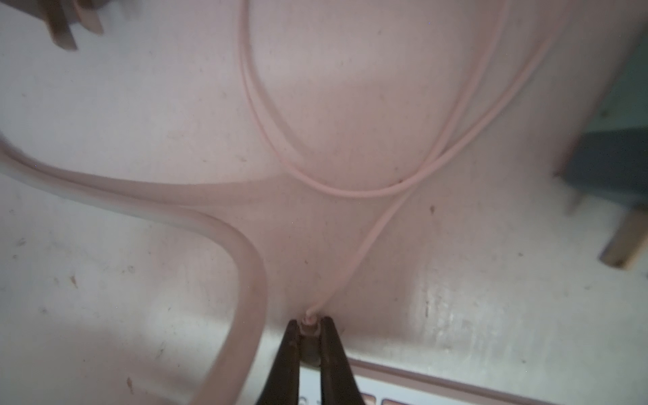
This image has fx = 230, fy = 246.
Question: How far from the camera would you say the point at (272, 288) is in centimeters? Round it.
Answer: About 10 cm.

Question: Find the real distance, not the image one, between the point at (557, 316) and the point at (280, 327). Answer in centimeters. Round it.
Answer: About 10 cm.

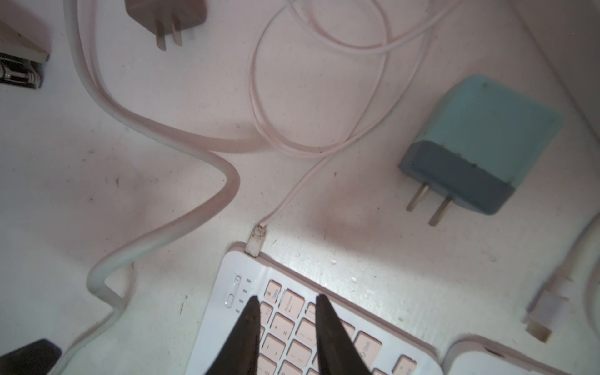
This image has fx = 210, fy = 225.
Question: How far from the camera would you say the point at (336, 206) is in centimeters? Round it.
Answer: About 13 cm.

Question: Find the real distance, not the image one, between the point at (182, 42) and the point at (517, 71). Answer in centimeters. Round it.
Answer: About 20 cm.

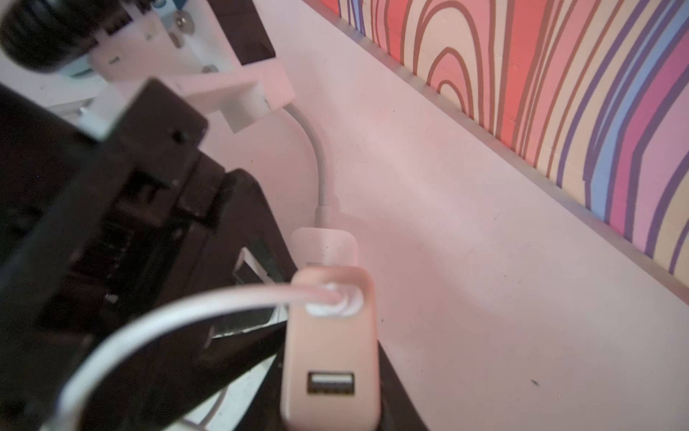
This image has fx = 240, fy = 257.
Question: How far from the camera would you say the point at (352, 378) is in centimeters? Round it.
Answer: About 6 cm.

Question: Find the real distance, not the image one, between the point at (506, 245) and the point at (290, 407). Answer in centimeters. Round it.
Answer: About 18 cm.

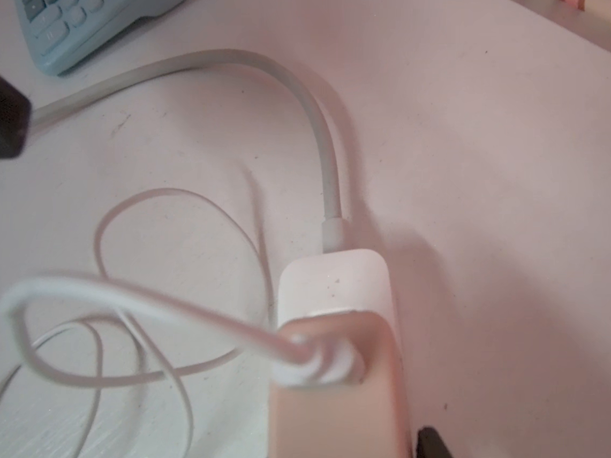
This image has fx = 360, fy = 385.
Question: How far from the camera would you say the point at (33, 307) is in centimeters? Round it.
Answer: About 20 cm.

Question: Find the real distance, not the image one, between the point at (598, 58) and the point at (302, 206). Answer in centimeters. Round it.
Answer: About 16 cm.

